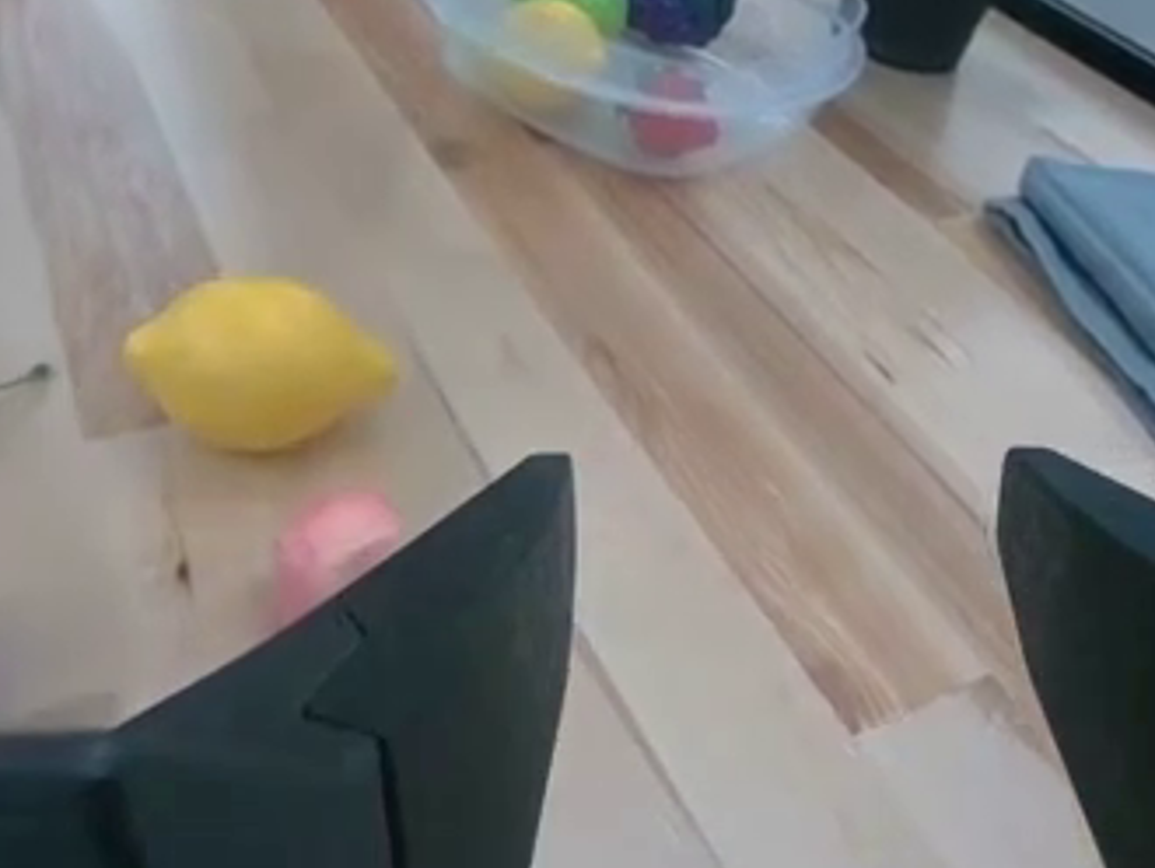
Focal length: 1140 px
If a hook dragged the lemon at <253, 362> horizontally until it reached the nearer side edge of the picture, would it move left or right? left
Suppose the small red bumpy fruit at <673, 134> stays put and the lemon at <253, 362> gets nudged toward it. Seen from the camera, does the lemon at <253, 362> slide right or left? right
